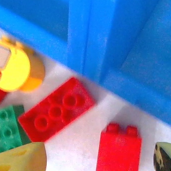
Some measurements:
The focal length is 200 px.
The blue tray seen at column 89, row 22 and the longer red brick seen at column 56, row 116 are 10 centimetres apart.
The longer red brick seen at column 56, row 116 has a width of 3 centimetres.
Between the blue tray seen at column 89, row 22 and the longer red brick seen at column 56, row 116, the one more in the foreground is the blue tray.
